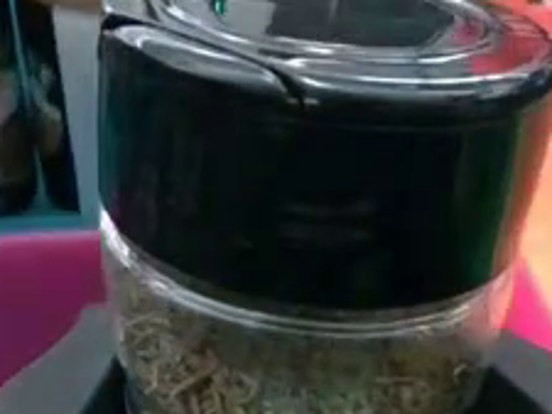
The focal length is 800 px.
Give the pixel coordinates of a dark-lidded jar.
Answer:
(310, 273)

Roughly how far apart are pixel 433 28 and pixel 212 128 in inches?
1.08

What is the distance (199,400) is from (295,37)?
0.04 meters

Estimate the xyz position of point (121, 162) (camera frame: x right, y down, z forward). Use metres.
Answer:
(-0.014, -0.004, 0.069)

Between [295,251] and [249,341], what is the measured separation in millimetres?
10

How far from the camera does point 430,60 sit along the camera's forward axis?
0.07 metres

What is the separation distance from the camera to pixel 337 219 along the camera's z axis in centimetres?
6.3

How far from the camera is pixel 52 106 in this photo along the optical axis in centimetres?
21.9

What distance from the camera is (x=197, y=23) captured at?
0.07 m

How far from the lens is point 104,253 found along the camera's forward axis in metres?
0.08

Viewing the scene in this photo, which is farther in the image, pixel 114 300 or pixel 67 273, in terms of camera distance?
pixel 67 273

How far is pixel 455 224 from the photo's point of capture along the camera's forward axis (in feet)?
0.22

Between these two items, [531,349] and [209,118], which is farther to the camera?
[531,349]

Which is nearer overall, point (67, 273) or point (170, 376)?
point (170, 376)

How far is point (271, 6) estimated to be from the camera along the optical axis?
0.263 feet

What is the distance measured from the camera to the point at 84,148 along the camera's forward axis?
223 millimetres

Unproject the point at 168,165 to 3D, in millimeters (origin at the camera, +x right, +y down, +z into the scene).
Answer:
(-9, -3, 65)

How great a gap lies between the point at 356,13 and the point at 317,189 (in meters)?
0.03
